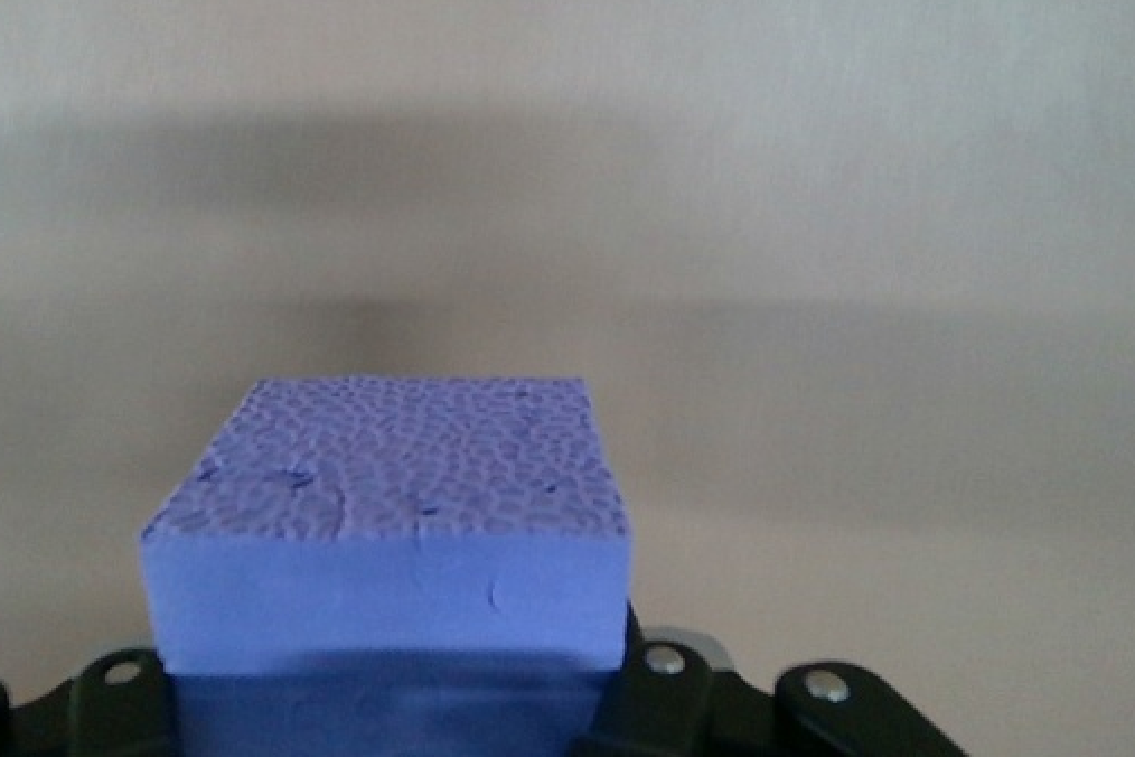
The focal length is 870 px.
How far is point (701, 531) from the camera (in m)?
0.27
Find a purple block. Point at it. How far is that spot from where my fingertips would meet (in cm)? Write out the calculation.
Where the fingertips would meet: at (418, 574), depth: about 16.4 cm
Purple block: at (428, 518), depth: about 11.4 cm
Forward = object depth - fingertip depth = 11.4 - 16.4 = -5.0 cm
Right of the fingertips: about 0.5 cm
Down from the fingertips: about -2.6 cm
Straight-line distance = sqrt(forward^2 + right^2 + down^2) = sqrt((-5.0)^2 + 0.5^2 + (-2.6)^2) = 5.7 cm
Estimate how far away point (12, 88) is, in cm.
27.0
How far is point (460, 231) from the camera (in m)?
0.26
